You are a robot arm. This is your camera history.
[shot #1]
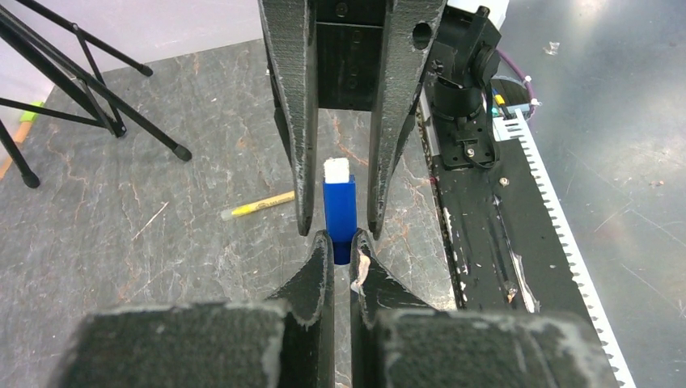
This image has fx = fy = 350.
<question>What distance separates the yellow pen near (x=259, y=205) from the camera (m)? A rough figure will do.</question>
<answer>0.46</answer>
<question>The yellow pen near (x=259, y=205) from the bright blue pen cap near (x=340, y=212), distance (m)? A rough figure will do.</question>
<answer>0.35</answer>
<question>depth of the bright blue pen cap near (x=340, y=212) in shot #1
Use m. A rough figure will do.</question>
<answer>0.13</answer>
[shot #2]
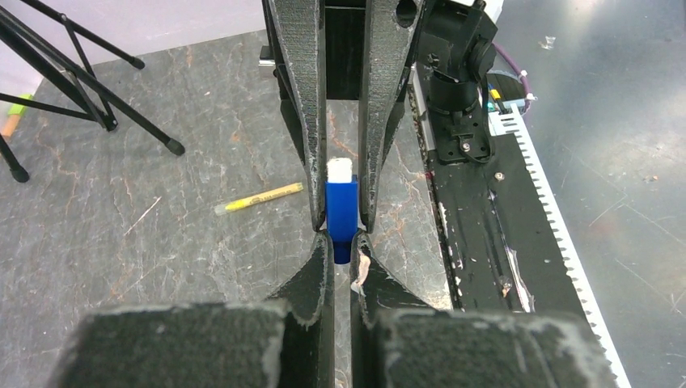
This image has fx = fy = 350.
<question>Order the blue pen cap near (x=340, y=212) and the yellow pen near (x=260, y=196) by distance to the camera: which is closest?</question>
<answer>blue pen cap</answer>
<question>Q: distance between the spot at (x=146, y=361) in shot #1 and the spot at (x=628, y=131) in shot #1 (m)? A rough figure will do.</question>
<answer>0.54</answer>
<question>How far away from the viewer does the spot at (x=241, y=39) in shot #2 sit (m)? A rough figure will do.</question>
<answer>0.65</answer>
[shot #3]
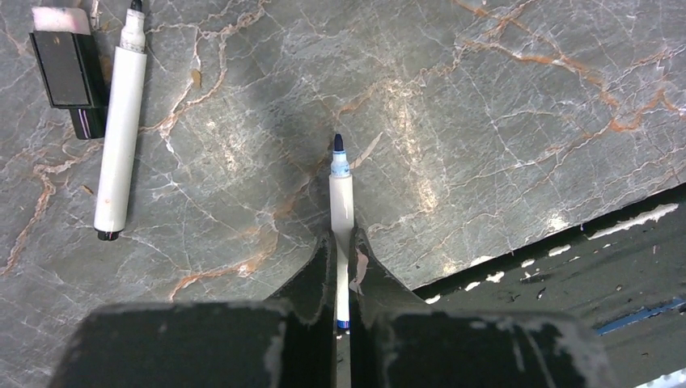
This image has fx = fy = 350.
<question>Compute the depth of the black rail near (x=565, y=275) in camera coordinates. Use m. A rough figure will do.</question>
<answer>0.17</answer>
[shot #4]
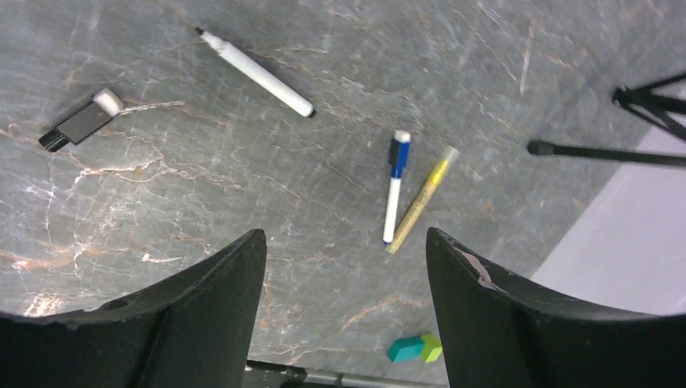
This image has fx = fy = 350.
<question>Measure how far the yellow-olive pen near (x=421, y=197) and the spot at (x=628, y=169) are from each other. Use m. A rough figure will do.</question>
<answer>0.49</answer>
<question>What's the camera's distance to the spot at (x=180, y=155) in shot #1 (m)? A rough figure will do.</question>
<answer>0.52</answer>
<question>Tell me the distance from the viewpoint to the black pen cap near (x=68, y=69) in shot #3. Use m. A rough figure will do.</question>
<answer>0.11</answer>
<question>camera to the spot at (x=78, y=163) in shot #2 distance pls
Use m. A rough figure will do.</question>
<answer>0.55</answer>
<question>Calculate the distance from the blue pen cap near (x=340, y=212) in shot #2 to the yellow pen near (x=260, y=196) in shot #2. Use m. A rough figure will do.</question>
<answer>0.34</answer>
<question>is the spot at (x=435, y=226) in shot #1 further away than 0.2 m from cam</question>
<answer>yes</answer>
